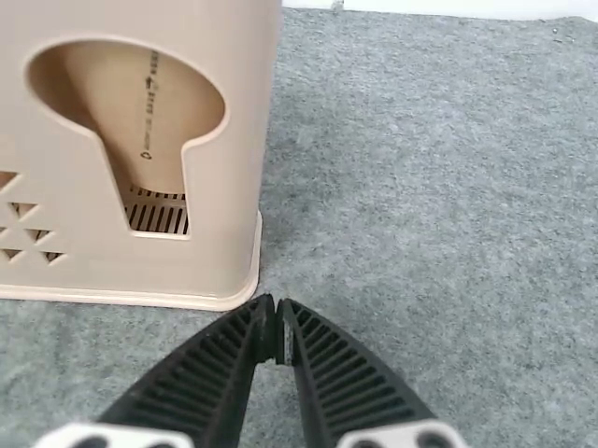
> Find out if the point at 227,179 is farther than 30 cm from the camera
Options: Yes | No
No
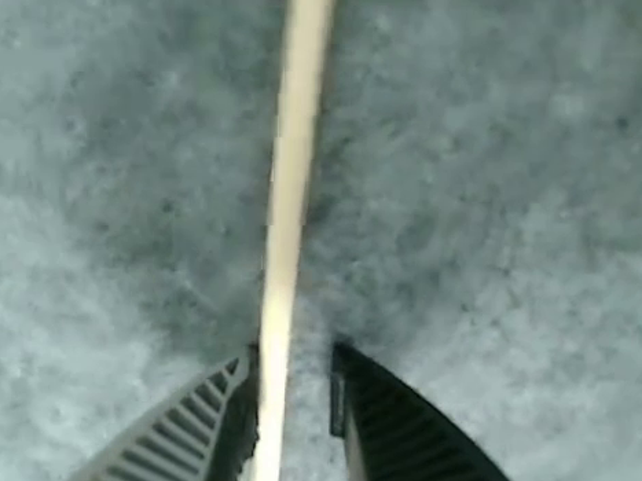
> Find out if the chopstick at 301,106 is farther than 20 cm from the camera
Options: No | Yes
No
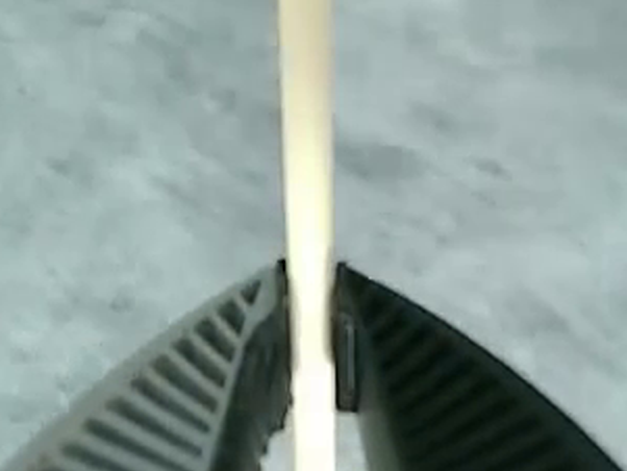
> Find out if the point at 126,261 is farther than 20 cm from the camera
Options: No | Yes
No
